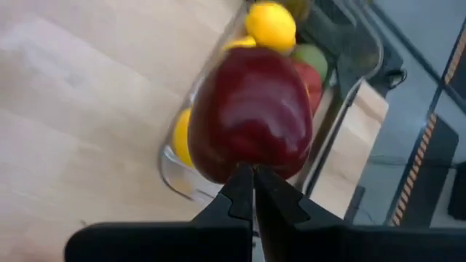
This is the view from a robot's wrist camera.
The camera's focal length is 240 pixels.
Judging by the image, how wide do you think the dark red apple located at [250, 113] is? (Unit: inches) Best guess: 2.4 in.
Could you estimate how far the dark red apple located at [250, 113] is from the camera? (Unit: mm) Depth: 110 mm.
